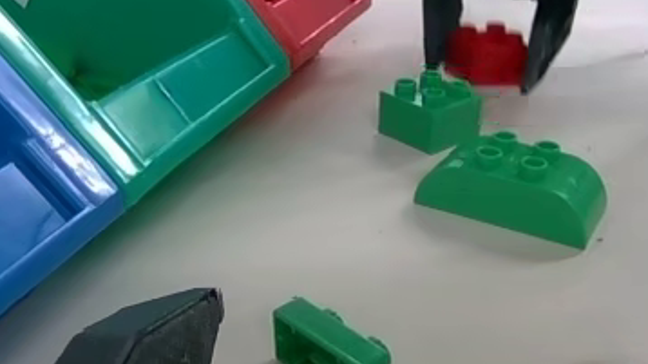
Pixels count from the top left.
Suppose each object is pasted where the other one was. Is the square green block at (431,114) now to the left or right of the long green block at (185,71)? Answer: left
To set a block down between the long green block at (185,71) and the square green block at (431,114) in the image, which side of the square green block at (431,114) should it go on, right or left? Answer: left
